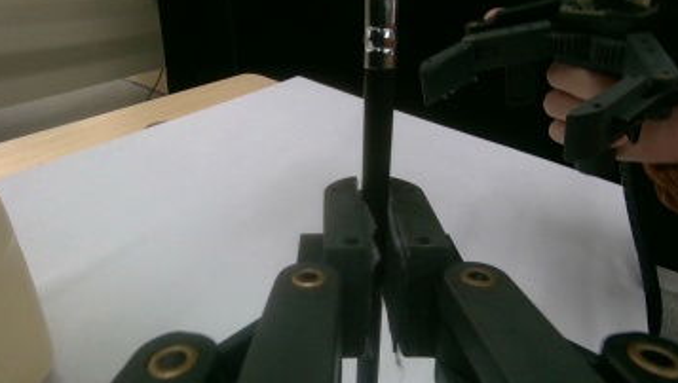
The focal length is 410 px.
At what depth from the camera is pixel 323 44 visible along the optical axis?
1.214m

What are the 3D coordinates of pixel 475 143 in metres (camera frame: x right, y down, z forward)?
(0.182, -0.064, 0.549)

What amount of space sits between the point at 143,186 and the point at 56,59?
1.362 m

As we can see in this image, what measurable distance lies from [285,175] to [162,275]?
0.165 metres

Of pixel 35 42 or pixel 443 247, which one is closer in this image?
pixel 443 247

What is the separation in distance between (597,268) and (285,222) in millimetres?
275

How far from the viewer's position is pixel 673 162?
0.264 meters

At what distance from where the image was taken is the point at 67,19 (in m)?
1.353

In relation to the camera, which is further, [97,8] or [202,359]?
[97,8]

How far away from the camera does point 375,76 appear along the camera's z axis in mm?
86

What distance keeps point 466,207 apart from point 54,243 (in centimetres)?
35.5

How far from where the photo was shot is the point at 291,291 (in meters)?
0.067

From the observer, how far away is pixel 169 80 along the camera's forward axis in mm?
1370

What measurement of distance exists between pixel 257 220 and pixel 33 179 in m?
0.197

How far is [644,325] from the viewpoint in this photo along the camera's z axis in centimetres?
31.5

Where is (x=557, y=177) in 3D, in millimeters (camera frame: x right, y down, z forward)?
(265, -17, 502)

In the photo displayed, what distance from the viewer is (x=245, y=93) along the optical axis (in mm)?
628

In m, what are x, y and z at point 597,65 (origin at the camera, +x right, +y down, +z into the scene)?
(0.132, -0.065, 0.211)

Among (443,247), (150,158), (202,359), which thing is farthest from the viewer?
(150,158)

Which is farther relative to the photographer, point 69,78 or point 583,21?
point 69,78

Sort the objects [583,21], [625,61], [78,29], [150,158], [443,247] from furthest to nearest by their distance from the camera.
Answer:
[78,29] > [150,158] > [583,21] > [625,61] > [443,247]

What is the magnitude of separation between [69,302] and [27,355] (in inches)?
2.71

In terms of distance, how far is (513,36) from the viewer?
23.0 centimetres
